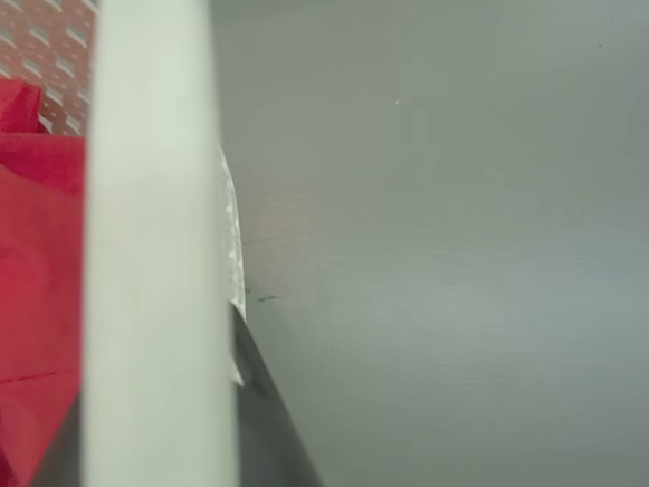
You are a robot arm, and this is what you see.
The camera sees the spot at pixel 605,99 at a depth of 14.1 inches.
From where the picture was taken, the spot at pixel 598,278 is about 12.4 inches away.
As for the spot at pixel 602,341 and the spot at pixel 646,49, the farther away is the spot at pixel 646,49.
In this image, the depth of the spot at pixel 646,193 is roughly 13.6 inches.
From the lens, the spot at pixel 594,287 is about 12.3 inches away.
